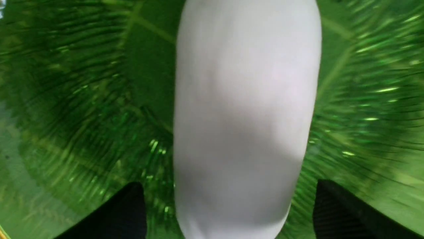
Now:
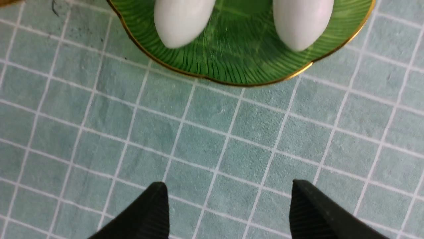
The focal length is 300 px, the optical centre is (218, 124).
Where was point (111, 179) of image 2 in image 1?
out of view
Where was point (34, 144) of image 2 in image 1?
out of view
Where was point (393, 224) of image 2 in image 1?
out of view
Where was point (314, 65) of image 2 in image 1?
out of view
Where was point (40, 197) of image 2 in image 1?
out of view
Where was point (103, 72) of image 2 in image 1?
out of view
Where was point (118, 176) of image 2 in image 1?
out of view
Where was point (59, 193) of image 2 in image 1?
out of view
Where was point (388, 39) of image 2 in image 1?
out of view
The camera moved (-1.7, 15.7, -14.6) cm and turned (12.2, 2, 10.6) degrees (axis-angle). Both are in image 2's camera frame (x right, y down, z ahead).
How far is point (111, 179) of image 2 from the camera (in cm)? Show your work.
In image 1: out of view, so can't triangulate
Depth ≈ 30.9 cm
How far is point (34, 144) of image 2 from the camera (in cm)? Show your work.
In image 1: out of view, so can't triangulate
Depth ≈ 31.1 cm
